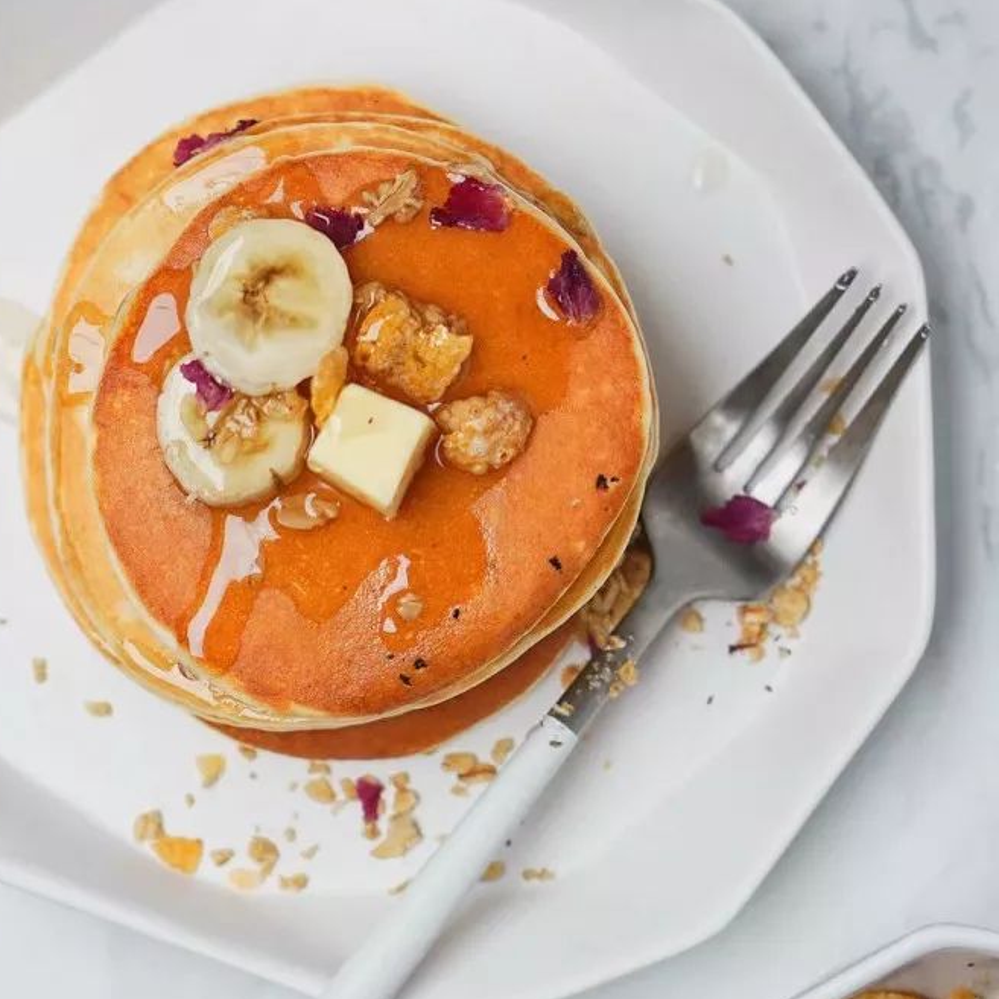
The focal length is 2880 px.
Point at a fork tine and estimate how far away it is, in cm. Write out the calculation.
Position in the image: (841, 461)
Edge pixels: (782, 555), (928, 324)
Apparent span = √((928 - 782)² + (555 - 324)²) = 273 px
Real span ≈ 4.4 cm
Depth = focal length × real span / apparent span = 2880 × 4.4 / 273 = 46.4 cm
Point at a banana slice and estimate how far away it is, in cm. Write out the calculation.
Position in the image: (268, 303)
Edge pixels: (233, 388), (301, 222)
Apparent span = √((301 - 233)² + (388 - 222)²) = 179 px
Real span ≈ 2.7 cm
Depth = focal length × real span / apparent span = 2880 × 2.7 / 179 = 43.4 cm
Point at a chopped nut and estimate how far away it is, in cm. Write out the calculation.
Position in the image: (408, 344)
Edge pixels: (353, 303), (455, 379)
Apparent span = √((455 - 353)² + (379 - 303)²) = 127 px
Real span ≈ 1.9 cm
Depth = focal length × real span / apparent span = 2880 × 1.9 / 127 = 43.1 cm
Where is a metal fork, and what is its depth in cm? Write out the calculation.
Position in the image: (759, 472)
Edge pixels: (569, 727), (897, 307)
Apparent span = √((897 - 569)² + (727 - 307)²) = 533 px
Real span ≈ 8.5 cm
Depth = focal length × real span / apparent span = 2880 × 8.5 / 533 = 45.9 cm
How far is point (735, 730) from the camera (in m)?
0.466
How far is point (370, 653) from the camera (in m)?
0.447
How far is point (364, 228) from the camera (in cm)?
45.2
